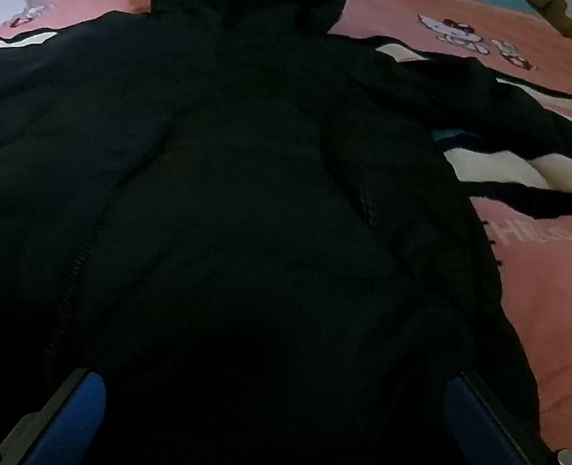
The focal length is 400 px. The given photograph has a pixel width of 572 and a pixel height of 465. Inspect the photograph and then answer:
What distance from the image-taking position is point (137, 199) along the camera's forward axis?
28.6 cm

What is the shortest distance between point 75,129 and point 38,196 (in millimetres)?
104

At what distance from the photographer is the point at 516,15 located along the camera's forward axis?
90.8cm

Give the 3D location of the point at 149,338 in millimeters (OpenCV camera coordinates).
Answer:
(-76, 58, 208)

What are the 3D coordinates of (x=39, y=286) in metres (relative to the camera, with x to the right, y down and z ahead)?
(-0.167, 0.035, 0.232)

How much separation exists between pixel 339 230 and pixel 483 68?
0.319 meters

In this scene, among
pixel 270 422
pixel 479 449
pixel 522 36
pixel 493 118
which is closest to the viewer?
pixel 479 449

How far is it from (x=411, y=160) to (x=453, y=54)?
0.470 metres

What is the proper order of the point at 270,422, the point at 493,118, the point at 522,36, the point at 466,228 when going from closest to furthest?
the point at 270,422 < the point at 466,228 < the point at 493,118 < the point at 522,36

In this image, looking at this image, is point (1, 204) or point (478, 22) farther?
point (478, 22)

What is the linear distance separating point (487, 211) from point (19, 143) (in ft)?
1.478

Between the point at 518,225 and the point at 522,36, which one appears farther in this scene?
the point at 522,36

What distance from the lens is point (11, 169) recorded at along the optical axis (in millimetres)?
308

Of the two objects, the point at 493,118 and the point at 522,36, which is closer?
the point at 493,118

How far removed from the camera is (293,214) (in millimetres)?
277

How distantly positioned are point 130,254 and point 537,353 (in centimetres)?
28.5

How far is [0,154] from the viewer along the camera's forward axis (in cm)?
32.6

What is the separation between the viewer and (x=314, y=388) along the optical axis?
0.189 meters

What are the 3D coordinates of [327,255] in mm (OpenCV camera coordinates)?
(26, 14, 251)

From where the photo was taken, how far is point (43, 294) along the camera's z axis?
0.753ft

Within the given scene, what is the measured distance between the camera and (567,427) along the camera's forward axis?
19.4 cm

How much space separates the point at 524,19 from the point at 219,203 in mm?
1135

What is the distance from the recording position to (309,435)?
176 millimetres
